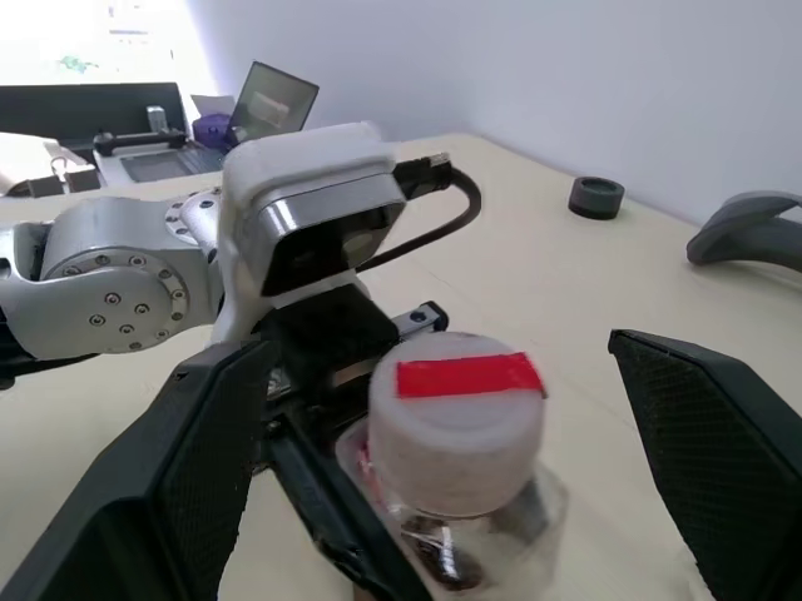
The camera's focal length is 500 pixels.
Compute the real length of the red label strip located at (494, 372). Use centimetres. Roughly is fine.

I'd say 3 cm.

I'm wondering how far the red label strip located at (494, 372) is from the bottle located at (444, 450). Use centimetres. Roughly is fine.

My estimate is 2 cm.

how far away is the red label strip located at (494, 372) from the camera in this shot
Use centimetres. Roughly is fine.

Around 11 cm.

